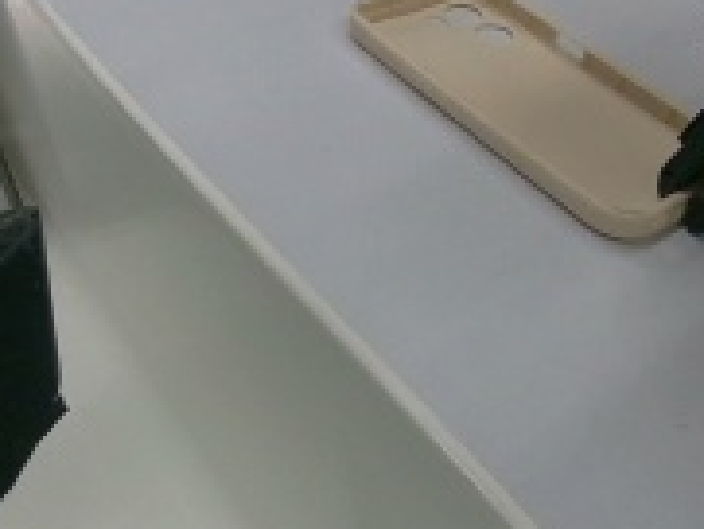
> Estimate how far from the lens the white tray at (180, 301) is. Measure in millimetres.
182 millimetres, roughly.
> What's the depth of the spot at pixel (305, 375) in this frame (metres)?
Around 0.15 metres.
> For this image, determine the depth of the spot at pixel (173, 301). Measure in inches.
Close to 7 inches.
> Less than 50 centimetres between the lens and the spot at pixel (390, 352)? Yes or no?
yes
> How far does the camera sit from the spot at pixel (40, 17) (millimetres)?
189 millimetres, roughly.
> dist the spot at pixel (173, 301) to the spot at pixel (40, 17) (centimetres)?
About 7 centimetres apart.
